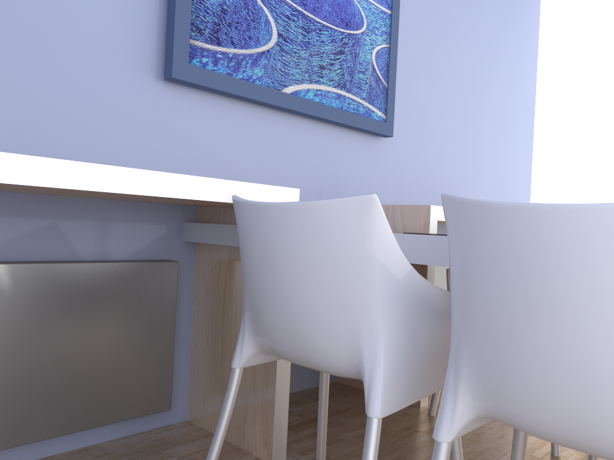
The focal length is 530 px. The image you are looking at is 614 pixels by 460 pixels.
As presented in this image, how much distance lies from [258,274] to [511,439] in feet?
4.20

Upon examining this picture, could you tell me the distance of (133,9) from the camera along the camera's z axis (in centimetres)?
172

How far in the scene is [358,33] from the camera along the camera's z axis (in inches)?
95.6

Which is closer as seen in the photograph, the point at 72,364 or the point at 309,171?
the point at 72,364

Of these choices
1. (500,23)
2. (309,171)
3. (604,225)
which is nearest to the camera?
(604,225)

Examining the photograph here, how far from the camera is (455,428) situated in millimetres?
908

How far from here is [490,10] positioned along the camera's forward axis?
3.48 m

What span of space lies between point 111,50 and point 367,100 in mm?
1218

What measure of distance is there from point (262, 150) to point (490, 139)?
2018 millimetres

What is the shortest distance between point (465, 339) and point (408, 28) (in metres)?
2.33

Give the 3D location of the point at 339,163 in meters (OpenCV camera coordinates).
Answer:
(0.15, -0.31, 2.47)

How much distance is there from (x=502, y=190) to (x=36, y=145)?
3.07m

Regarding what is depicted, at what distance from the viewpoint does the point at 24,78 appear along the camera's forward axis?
59.0 inches

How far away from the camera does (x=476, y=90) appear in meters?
3.39

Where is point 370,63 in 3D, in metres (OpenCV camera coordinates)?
(0.30, -0.79, 2.50)

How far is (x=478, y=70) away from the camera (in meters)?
3.40

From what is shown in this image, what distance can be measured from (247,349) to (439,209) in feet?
4.05

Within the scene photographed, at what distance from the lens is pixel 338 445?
1.77 metres

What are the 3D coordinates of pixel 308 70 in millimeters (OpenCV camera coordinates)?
(6, -661, 2206)

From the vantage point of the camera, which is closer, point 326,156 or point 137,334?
point 137,334

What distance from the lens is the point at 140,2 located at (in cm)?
174

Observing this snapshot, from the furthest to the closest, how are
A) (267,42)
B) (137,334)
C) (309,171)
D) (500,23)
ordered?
(500,23), (309,171), (267,42), (137,334)

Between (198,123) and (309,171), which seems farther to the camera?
(309,171)
